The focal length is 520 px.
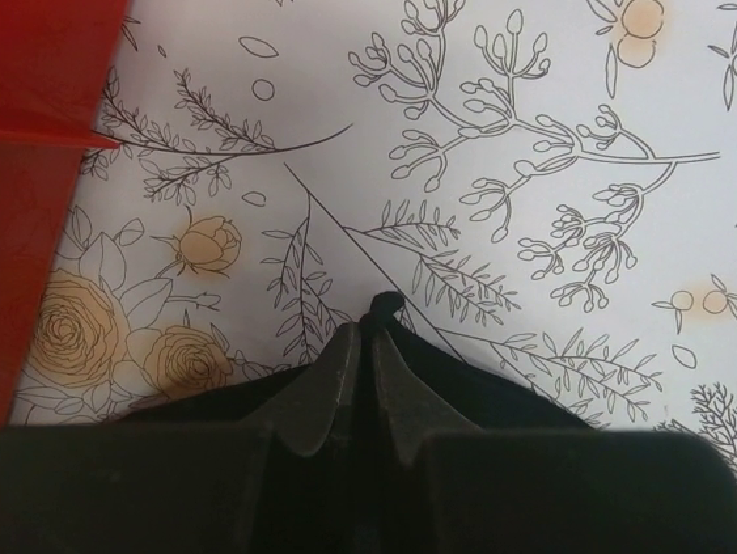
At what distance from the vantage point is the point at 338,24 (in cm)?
13.8

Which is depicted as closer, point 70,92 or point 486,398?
point 70,92

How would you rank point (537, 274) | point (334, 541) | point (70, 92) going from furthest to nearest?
point (537, 274)
point (70, 92)
point (334, 541)

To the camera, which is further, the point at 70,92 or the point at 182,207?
the point at 182,207

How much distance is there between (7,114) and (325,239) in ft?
0.262

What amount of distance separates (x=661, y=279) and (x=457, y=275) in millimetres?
57

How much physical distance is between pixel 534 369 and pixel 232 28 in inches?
5.13

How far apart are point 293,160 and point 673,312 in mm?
117

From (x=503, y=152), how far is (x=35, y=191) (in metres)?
0.122

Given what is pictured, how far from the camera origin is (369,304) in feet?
0.500

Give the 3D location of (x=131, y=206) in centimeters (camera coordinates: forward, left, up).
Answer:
(15.3, 7.1, 2.1)

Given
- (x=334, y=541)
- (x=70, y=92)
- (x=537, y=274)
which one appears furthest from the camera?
(x=537, y=274)

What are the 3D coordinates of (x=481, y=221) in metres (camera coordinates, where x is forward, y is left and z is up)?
(0.145, -0.032, 0.016)

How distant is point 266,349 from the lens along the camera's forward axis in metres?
0.158

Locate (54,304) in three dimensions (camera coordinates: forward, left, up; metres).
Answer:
(0.161, 0.100, -0.009)

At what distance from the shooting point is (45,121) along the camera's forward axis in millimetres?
117

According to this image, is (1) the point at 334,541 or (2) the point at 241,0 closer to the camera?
(1) the point at 334,541

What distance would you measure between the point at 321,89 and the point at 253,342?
0.077m

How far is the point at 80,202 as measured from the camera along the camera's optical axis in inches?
6.08

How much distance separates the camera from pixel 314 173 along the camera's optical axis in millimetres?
147

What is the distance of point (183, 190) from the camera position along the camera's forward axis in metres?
0.151

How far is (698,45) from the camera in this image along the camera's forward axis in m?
0.132

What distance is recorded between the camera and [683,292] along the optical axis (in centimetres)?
14.4
